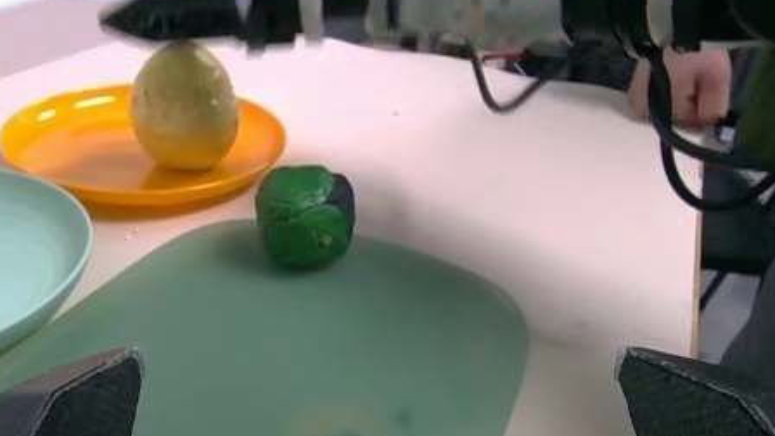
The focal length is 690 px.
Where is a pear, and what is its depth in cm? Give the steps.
Location: (184, 106)
Edge pixels: (130, 105), (239, 105)
Span in the image = 239 - 130 = 109 px
Real span ≈ 6.9 cm
Depth = focal length × real span / span in the image = 690 × 6.9 / 109 = 43.7 cm
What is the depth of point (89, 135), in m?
0.504
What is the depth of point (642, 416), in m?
0.096
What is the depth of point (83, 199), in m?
0.418
